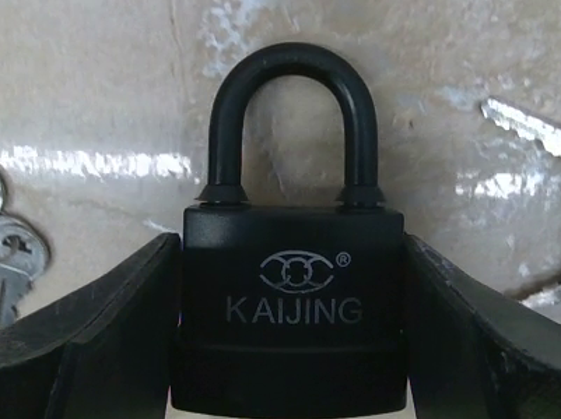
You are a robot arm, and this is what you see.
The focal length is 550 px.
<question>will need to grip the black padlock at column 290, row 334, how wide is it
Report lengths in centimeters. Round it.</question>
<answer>Maybe 5 cm.</answer>
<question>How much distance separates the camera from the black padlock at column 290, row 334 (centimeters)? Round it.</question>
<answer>I'd estimate 12 cm.</answer>
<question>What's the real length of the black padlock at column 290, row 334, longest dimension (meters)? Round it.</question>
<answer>I'd guess 0.09 m.</answer>
